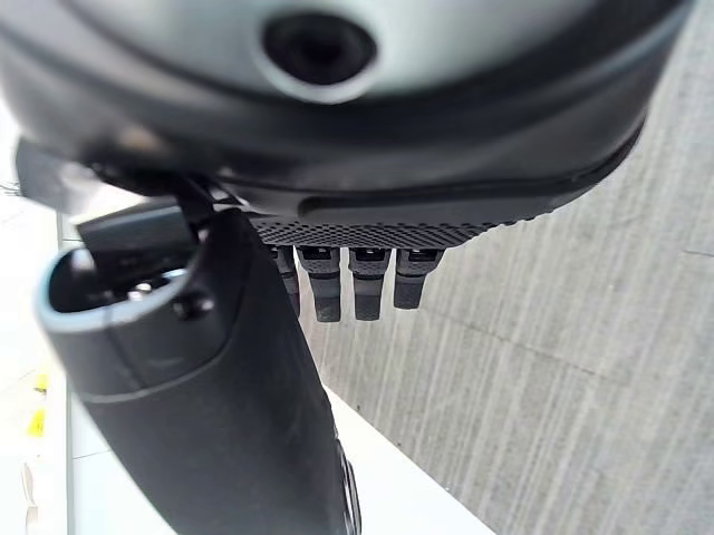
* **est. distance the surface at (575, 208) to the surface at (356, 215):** 25.2in
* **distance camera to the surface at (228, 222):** 2.4in
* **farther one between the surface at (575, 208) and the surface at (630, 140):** The surface at (575, 208)
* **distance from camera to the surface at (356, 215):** 2.9in
